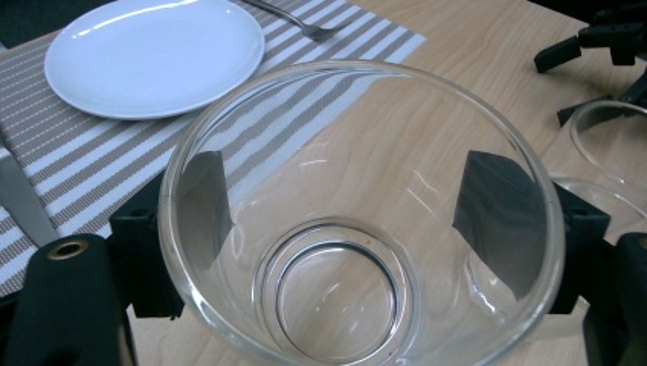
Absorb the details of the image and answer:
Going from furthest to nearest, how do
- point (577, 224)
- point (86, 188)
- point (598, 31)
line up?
point (598, 31) > point (86, 188) > point (577, 224)

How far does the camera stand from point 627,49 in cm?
30.8

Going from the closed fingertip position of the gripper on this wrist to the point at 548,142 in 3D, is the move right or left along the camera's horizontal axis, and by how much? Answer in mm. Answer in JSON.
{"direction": "right", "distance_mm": 206}

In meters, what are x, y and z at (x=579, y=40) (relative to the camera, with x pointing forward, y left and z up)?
(0.329, -0.256, 0.143)

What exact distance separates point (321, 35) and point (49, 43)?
0.286 m

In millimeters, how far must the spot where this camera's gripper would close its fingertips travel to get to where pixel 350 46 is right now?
301

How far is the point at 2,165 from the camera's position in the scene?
252mm

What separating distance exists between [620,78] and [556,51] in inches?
3.70

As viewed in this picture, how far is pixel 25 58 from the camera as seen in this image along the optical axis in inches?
12.94

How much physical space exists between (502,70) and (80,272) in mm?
414

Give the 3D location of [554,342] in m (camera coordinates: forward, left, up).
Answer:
(0.208, -0.146, -0.101)

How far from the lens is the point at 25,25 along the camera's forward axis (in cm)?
140.6

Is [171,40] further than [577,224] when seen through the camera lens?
Yes

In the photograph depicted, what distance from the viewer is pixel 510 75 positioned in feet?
1.184

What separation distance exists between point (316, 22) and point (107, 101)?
24.0cm

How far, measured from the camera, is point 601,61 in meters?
0.381

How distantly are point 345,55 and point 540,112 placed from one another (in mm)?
208

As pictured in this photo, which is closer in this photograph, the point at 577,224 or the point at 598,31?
the point at 577,224

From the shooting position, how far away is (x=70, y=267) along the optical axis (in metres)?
0.062

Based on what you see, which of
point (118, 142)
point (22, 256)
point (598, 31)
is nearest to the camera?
point (22, 256)

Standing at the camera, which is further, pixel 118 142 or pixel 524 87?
pixel 524 87

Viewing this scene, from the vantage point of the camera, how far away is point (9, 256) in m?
0.218

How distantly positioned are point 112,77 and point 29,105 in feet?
0.236

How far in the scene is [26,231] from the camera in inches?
8.90

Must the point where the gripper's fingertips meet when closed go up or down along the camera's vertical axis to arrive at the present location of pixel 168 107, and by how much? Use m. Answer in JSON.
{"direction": "up", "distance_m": 0.060}

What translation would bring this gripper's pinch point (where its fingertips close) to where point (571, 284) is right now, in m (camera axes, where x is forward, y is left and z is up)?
(-0.032, -0.053, -0.028)

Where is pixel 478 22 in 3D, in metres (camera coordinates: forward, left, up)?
(0.416, -0.196, 0.204)
